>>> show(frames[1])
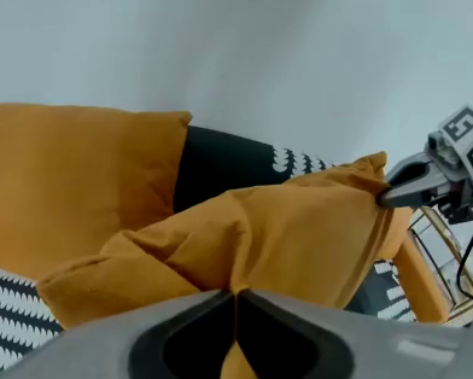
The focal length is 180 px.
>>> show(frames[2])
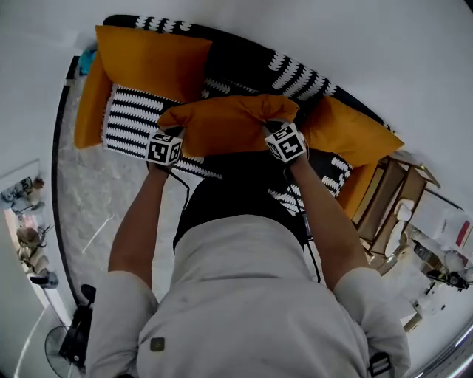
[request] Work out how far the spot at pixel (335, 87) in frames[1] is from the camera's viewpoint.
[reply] 43.1cm.
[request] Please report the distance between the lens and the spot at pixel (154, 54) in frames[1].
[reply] 32.2cm.
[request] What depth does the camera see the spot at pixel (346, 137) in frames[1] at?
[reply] 54.1cm.
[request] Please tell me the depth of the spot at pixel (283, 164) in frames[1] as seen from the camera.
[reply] 50.6cm.
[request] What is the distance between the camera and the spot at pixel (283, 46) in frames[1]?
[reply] 35.4cm.
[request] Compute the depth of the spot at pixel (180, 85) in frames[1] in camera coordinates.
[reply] 37.7cm.
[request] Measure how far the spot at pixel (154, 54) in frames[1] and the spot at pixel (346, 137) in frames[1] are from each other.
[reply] 58.4cm.
